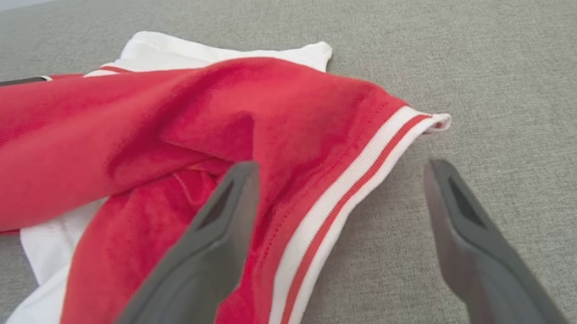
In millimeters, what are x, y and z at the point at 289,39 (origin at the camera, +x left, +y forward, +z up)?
(-1, 291, 85)

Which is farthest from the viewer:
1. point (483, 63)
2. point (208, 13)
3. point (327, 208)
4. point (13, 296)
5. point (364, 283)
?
point (208, 13)

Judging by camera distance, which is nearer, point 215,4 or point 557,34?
point 557,34

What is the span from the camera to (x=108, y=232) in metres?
0.186

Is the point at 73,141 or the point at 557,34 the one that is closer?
the point at 73,141

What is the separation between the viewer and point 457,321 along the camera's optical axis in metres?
0.159

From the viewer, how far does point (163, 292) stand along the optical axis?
0.244ft

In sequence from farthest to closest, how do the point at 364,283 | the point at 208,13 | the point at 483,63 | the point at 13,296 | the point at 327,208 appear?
the point at 208,13 > the point at 483,63 > the point at 13,296 > the point at 364,283 > the point at 327,208

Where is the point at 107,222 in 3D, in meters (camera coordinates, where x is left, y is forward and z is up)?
(0.076, 0.191, -0.026)

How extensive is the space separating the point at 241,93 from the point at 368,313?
4.14 inches

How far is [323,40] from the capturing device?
11.21 inches

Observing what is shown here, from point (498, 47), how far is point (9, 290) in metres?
0.297

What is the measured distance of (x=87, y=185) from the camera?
19.7cm

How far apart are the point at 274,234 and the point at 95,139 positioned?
9.4 cm

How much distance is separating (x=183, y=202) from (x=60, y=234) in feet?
0.182

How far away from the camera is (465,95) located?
0.753 ft

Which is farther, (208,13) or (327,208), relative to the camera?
(208,13)

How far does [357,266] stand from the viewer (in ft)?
0.593

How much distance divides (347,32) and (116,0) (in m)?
0.221

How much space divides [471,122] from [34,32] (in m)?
0.351

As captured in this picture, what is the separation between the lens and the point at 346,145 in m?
0.174

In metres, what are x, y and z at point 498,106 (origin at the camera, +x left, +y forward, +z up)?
(-0.119, 0.220, 0.032)

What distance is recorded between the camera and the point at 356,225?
0.192 meters
